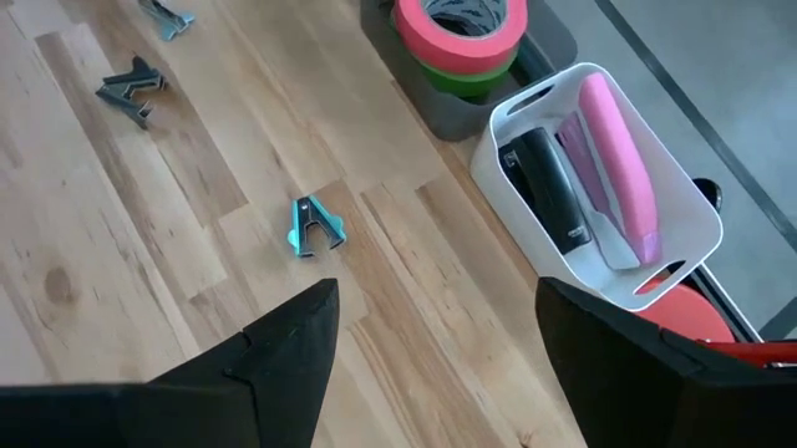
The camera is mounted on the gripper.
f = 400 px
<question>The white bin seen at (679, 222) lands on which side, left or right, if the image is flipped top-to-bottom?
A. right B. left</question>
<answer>A</answer>
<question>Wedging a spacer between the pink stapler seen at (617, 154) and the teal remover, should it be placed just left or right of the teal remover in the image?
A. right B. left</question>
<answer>A</answer>
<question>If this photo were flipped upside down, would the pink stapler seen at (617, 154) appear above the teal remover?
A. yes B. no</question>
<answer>B</answer>
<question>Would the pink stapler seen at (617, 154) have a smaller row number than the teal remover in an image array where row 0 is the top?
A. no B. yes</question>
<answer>B</answer>
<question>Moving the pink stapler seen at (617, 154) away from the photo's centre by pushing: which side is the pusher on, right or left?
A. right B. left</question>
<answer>B</answer>
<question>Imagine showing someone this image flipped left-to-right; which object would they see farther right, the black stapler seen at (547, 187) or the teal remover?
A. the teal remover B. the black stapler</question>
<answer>A</answer>
